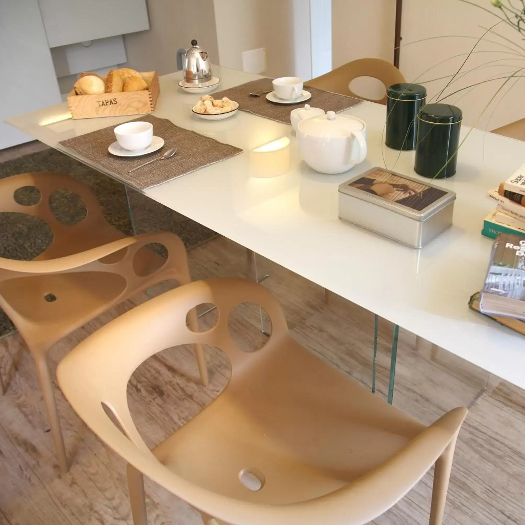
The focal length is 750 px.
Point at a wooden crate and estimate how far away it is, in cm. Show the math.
Position in the image: (116, 101)
Endpoints: (70, 110), (158, 93)
Apparent size = sqrt((158 - 70)^2 + (110 - 93)^2) = 90 px
Actual size: about 25.1 cm
Depth = focal length * actual size / apparent size = 750 * 25.1 / 90 = 209.2 cm
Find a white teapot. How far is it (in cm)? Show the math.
Position in the image: (332, 142)
Endpoints: (296, 138), (366, 144)
Apparent size = sqrt((366 - 296)^2 + (144 - 138)^2) = 70 px
Actual size: about 15.7 cm
Depth = focal length * actual size / apparent size = 750 * 15.7 / 70 = 168.2 cm
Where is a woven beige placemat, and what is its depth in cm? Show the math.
Position in the image: (156, 170)
Endpoints: (60, 143), (238, 153)
Apparent size = sqrt((238 - 60)^2 + (153 - 143)^2) = 178 px
Actual size: about 43.8 cm
Depth = focal length * actual size / apparent size = 750 * 43.8 / 178 = 184.6 cm
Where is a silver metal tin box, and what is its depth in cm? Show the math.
Position in the image: (393, 212)
Endpoints: (338, 194), (450, 218)
Apparent size = sqrt((450 - 338)^2 + (218 - 194)^2) = 115 px
Actual size: about 22.4 cm
Depth = focal length * actual size / apparent size = 750 * 22.4 / 115 = 146.1 cm
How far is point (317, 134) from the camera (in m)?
1.655
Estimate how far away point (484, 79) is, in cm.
289.7
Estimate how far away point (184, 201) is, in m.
1.634
